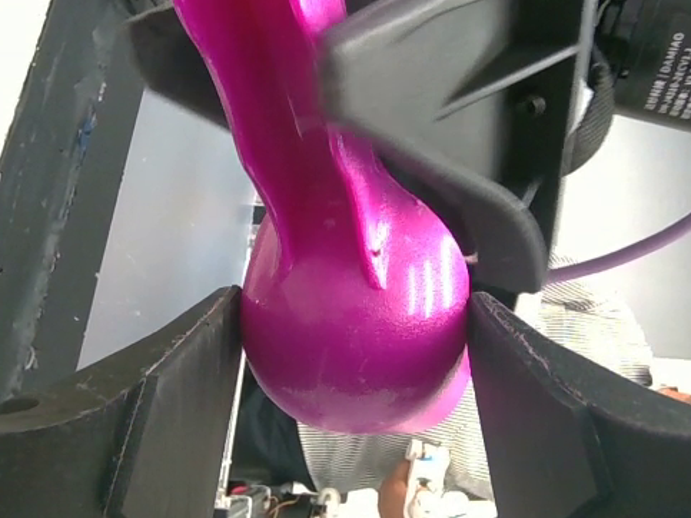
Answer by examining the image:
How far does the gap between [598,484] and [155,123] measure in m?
0.476

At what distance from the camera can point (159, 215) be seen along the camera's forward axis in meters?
0.502

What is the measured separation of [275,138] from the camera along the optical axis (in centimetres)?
10.0

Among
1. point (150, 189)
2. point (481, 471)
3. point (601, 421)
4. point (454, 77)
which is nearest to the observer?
point (601, 421)

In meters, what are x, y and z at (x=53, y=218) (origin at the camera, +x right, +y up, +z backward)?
(-0.182, 0.025, -0.350)

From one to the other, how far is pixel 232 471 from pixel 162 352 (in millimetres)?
1099

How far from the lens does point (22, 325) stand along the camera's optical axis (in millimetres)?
331

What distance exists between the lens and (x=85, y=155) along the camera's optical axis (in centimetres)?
37.8

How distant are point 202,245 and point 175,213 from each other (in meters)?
0.085

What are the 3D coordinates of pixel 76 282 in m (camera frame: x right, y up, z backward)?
(-0.181, -0.016, -0.382)

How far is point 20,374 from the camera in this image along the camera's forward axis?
0.334 meters

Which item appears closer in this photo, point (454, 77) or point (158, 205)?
point (454, 77)

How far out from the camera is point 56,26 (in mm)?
333

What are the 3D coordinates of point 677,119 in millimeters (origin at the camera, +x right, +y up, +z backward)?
(121, 51, -198)

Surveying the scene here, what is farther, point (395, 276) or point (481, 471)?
point (481, 471)

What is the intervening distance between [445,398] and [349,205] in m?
0.056

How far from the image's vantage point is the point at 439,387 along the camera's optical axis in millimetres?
130

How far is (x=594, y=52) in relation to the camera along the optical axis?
0.198 meters

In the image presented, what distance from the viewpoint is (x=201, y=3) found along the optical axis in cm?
8.5

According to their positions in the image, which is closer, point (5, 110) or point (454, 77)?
point (454, 77)

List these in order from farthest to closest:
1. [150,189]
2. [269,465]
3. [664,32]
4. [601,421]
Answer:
[269,465]
[150,189]
[664,32]
[601,421]

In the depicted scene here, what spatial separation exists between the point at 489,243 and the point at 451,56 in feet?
0.197

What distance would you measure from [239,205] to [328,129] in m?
0.663
